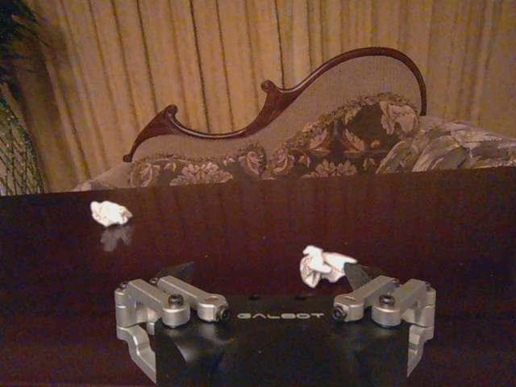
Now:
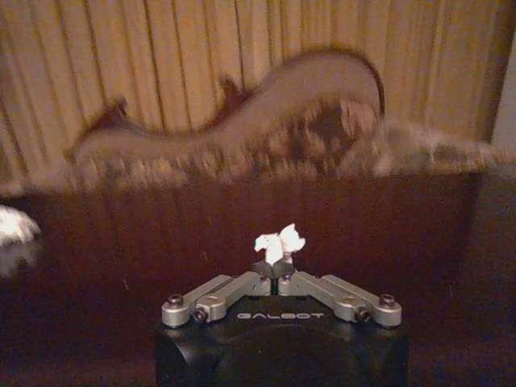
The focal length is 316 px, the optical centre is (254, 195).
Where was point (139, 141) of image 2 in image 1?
[188, 143]
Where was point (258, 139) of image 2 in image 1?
[299, 140]
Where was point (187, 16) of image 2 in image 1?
[231, 26]
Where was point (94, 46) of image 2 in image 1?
[147, 57]
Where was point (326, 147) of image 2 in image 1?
[365, 147]
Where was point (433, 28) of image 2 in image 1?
[480, 23]
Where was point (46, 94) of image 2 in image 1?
[105, 103]
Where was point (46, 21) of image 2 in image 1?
[107, 38]
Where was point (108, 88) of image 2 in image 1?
[159, 96]
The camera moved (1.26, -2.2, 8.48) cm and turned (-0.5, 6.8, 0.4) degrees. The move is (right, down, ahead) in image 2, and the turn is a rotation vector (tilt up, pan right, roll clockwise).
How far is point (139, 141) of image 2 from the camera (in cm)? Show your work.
Same point in image 1: (188, 143)
Lens distortion: small
With the camera's turn undone = (188, 143) rotated by (0.5, -6.8, -0.4) degrees = (147, 139)
Shift in x = 147 - 139 = 8 px, too small to triangulate
Depth by eye: about 161.6 cm
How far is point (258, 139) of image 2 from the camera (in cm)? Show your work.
Same point in image 1: (299, 140)
Lens distortion: small
With the camera's turn undone = (299, 140) rotated by (0.5, -6.8, -0.4) degrees = (261, 138)
Shift in x = 261 - 258 = 3 px, too small to triangulate
Depth by eye: about 142.2 cm
